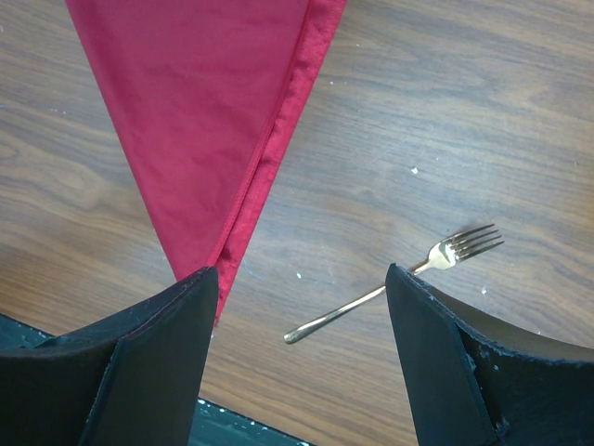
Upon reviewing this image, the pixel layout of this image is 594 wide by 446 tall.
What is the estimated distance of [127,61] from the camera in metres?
0.344

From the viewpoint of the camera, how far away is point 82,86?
0.358 metres

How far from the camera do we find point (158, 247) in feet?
1.202

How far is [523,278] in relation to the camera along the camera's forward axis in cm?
31.3

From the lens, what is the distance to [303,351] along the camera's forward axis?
35.5 cm

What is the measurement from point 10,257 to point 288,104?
34.8 centimetres

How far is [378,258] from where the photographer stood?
1.087 ft

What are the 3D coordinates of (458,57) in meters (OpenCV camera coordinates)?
(0.127, -0.142, 0.299)

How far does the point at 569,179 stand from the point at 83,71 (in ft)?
1.492

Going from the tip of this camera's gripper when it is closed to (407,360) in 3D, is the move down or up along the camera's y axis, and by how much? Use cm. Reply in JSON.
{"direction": "down", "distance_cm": 2.5}

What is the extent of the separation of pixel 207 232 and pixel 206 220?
12 millimetres

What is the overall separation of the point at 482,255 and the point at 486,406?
27.6cm

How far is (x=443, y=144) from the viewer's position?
1.015 feet

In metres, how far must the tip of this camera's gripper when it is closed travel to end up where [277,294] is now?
0.209

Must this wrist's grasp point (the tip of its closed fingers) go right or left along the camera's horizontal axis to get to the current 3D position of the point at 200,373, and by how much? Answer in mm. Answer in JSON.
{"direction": "left", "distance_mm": 35}

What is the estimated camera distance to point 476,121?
0.303 m

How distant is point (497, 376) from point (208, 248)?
318 millimetres

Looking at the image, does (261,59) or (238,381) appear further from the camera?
(238,381)

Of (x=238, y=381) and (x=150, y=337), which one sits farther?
(x=238, y=381)

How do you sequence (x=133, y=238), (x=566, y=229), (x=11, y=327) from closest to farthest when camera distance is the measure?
(x=566, y=229), (x=133, y=238), (x=11, y=327)

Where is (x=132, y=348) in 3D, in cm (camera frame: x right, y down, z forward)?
(-3.6, 2.5, 7.6)

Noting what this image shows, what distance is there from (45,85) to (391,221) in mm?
368

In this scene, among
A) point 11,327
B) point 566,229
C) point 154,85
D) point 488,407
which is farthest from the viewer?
point 11,327

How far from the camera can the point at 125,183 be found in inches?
14.29

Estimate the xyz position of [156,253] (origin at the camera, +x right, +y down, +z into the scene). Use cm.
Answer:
(-14.9, 2.4, 36.7)

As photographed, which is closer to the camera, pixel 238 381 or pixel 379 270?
pixel 379 270

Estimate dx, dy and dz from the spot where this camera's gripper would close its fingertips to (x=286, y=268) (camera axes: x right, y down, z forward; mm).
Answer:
(-16, 20, 198)
